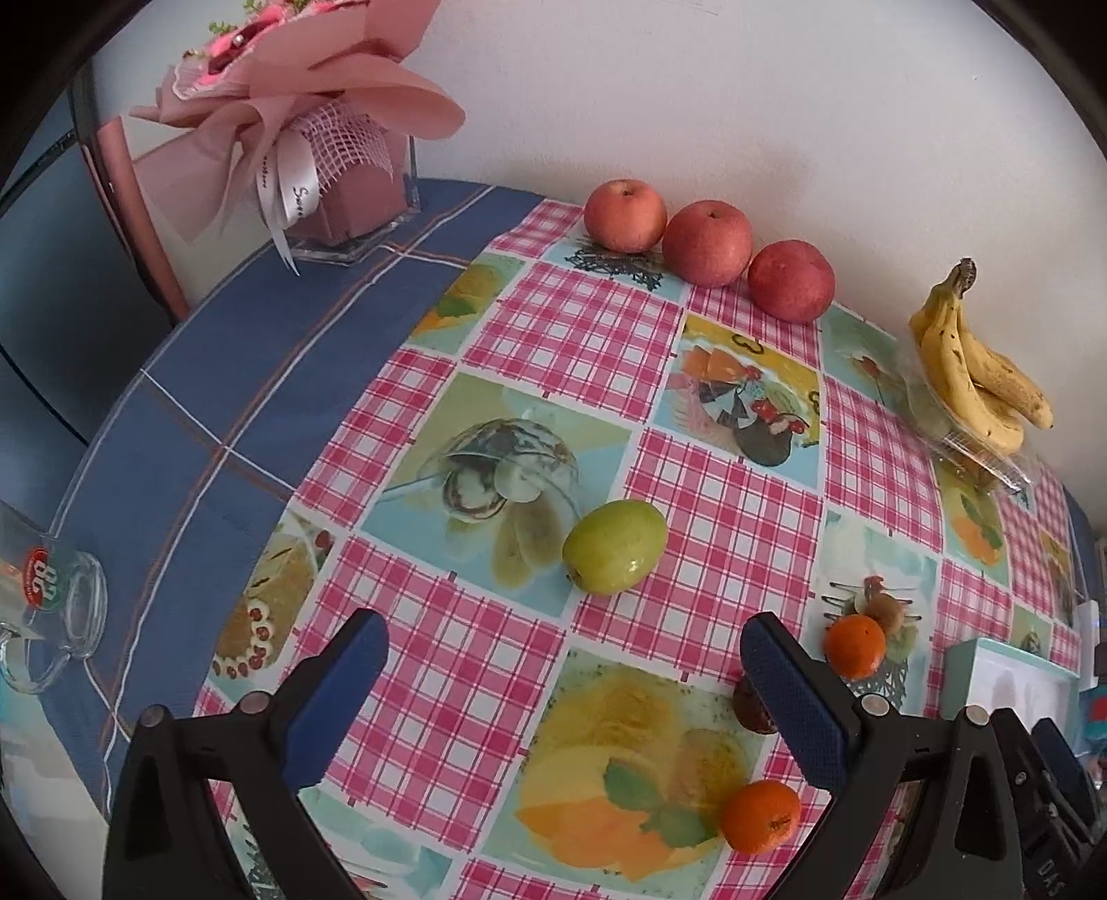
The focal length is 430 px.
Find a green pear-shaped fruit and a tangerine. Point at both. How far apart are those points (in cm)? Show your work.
Green pear-shaped fruit: at (616, 545), depth ~ 17.6 cm
Tangerine: at (855, 645), depth ~ 16.8 cm
Gap in the image plane ~ 13.9 cm
Depth gap = 17.6 - 16.8 = 0.8 cm
Straight-line distance = sqrt(gap in the image plane**2 + depth gap**2) = sqrt(13.9**2 + 0.8**2) = 13.9 cm
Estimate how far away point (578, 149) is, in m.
0.32
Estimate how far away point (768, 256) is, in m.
0.28
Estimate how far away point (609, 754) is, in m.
0.17
